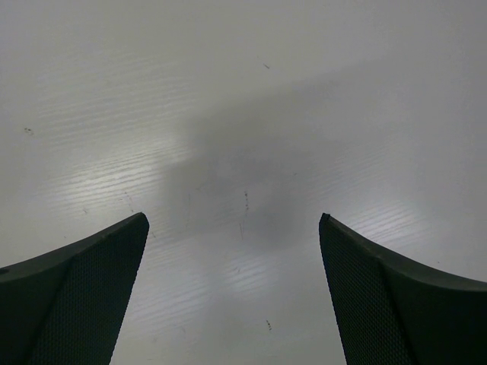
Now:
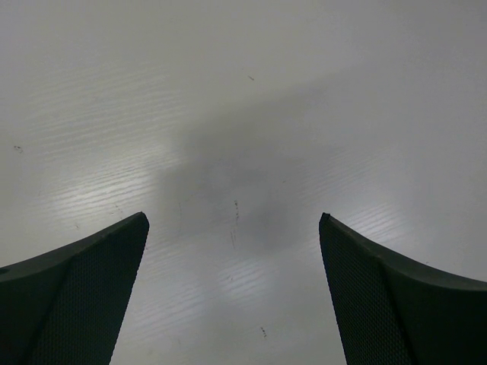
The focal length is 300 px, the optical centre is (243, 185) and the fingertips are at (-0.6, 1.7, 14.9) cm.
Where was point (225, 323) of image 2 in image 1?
[231, 314]
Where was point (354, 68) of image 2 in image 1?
[370, 61]
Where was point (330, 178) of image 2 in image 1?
[341, 173]
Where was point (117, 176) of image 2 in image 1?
[127, 162]
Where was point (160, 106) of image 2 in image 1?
[172, 92]
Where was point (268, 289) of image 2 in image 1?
[275, 282]
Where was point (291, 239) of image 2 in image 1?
[299, 235]
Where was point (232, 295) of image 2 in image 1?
[239, 287]
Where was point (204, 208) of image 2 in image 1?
[213, 199]
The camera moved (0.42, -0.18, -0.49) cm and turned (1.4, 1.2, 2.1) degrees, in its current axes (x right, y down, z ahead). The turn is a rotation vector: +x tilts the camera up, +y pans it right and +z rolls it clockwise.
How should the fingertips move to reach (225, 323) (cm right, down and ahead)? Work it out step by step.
Match in image 1: (231, 314)
Lens distortion: small
With the camera's turn undone = (231, 314) rotated by (-1.4, -1.2, -2.1) degrees = (229, 323)
Parallax in x = 229 - 225 = 4 px, too small to triangulate
Depth by eye ≈ 29.8 cm
Right of the camera = (x - centre x) × depth / focal length = (225 - 243) × 29.8 / 300 = -1.8 cm
Down from the camera = (y - centre y) × depth / focal length = (323 - 185) × 29.8 / 300 = 13.7 cm
Offset = (right, down, depth) - fingertips = (-1.8, 13.7, 29.8) - (-0.6, 1.7, 14.9) = (-1.2, 12.0, 14.9) cm
Between the fingers? no
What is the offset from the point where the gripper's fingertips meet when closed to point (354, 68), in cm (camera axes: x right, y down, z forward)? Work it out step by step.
Match in image 1: (370, 61)
Lens distortion: small
With the camera's turn undone = (370, 61) rotated by (-1.4, -1.2, -2.1) degrees = (357, 66)
Parallax in x = 357 - 354 = 3 px, too small to triangulate
Depth by eye ≈ 29.7 cm
Right of the camera ≈ 11.1 cm
Down from the camera ≈ -11.7 cm
Offset = (right, down, depth) - fingertips = (11.1, -11.7, 29.7) - (-0.6, 1.7, 14.9) = (11.7, -13.4, 14.8) cm
Between the fingers? no
